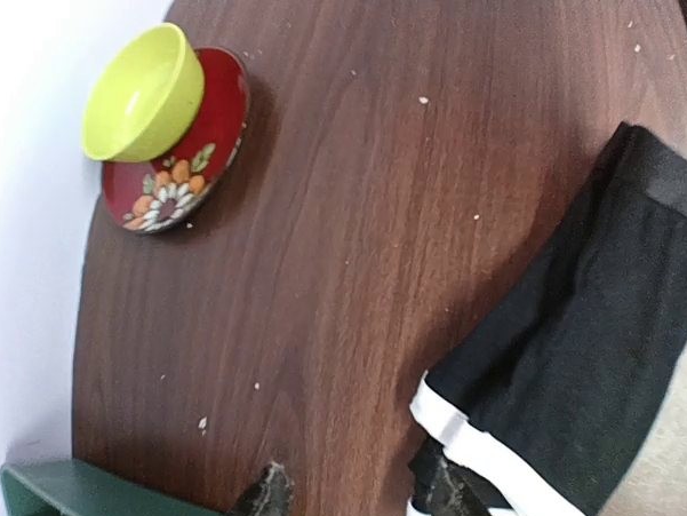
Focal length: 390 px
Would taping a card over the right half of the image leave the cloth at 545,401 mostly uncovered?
no
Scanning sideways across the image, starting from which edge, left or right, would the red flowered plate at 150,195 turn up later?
right
